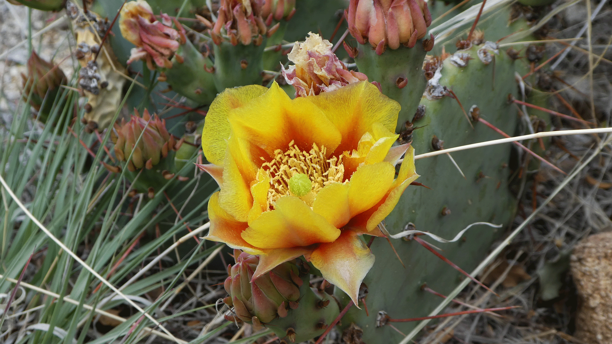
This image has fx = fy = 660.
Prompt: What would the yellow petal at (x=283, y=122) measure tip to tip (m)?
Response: Around 0.040 metres

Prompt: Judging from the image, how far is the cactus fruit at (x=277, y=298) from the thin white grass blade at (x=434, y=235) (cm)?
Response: Around 7.1 centimetres

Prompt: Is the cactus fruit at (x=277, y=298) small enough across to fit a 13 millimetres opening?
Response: No

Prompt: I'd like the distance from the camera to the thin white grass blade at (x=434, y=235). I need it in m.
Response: Around 0.269 metres

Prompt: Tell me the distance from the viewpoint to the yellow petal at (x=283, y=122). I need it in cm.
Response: Around 24.1 centimetres

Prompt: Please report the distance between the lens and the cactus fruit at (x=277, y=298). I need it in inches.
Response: Around 9.6 inches

